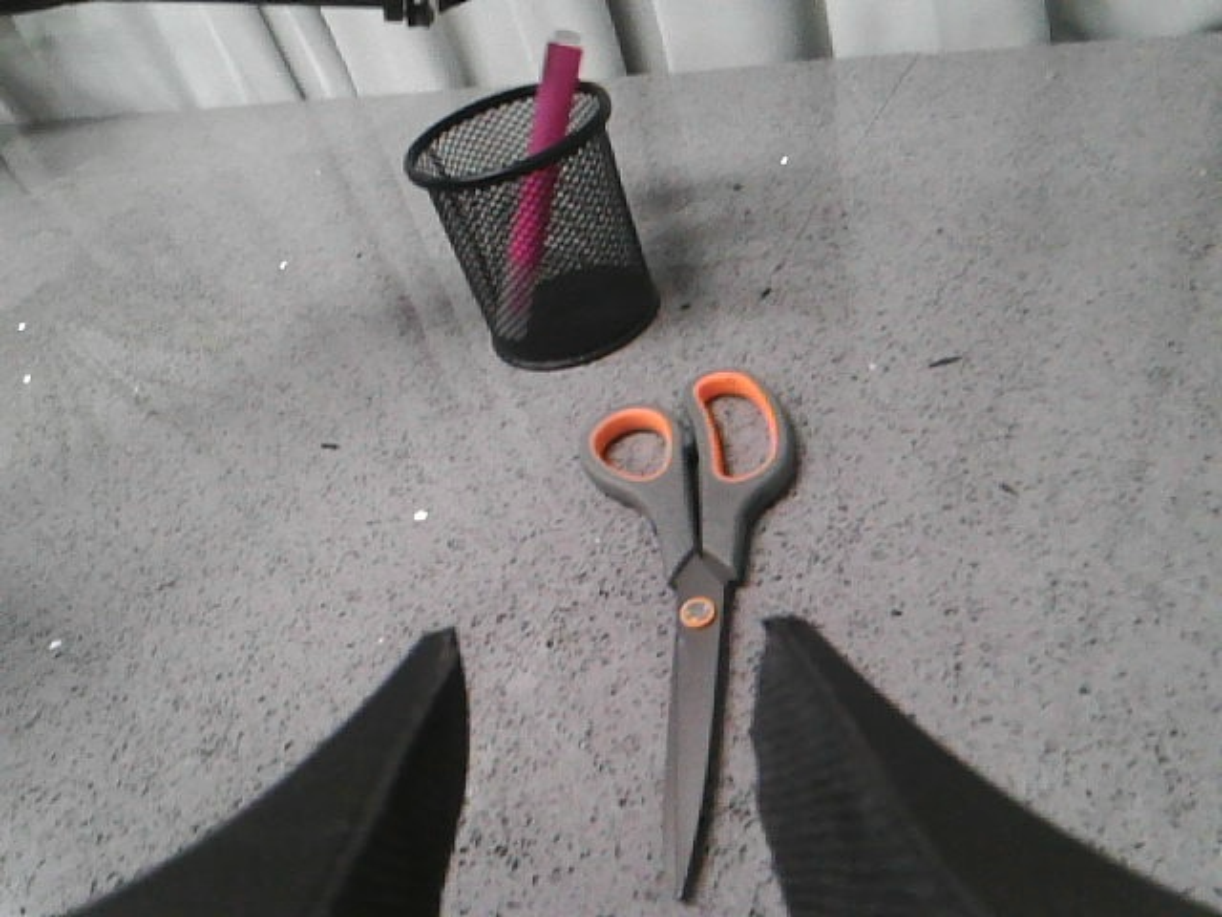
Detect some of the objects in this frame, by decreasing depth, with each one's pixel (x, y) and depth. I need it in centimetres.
1. black mesh pen holder: [547, 245]; 39.1 cm
2. pink marker: [554, 96]; 36.6 cm
3. gray scissors: [703, 516]; 31.2 cm

